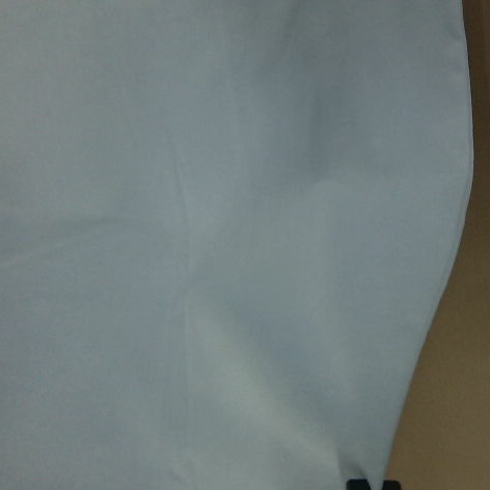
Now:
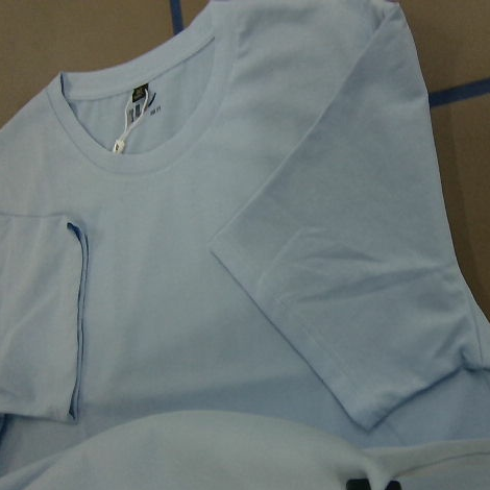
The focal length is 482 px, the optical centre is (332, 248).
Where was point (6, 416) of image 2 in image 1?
out of view
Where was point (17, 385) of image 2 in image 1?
out of view
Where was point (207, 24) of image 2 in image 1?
out of view
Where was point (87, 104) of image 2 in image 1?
out of view
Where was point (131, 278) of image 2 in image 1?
out of view
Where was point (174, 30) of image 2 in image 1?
out of view
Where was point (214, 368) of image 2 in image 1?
out of view
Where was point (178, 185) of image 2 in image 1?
out of view
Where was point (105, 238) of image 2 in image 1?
out of view
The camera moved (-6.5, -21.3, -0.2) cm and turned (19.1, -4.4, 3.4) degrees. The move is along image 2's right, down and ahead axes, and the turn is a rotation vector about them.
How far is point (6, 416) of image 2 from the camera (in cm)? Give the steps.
In image 1: out of view, so can't triangulate
Depth by eye ≈ 44.6 cm
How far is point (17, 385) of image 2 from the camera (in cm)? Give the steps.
In image 1: out of view, so can't triangulate
Depth by eye ≈ 44.0 cm
